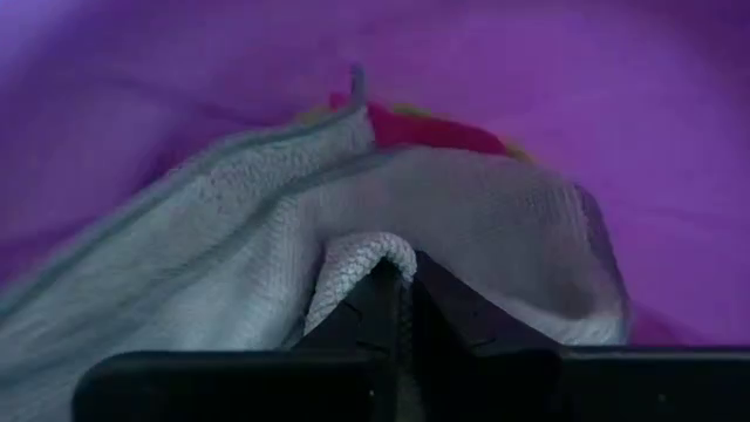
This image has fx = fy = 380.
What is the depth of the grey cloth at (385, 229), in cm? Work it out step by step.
Actual size ≈ 18.6 cm
Opposite edges: (26, 279), (589, 201)
Size in pixels = √((589 − 26)² + (279 − 201)²) = 568 px
Depth = focal length × actual size / size in pixels = 380 × 18.6 / 568 = 12.4 cm
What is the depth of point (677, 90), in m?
0.180
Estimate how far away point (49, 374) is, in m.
0.125
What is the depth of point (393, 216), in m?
0.127
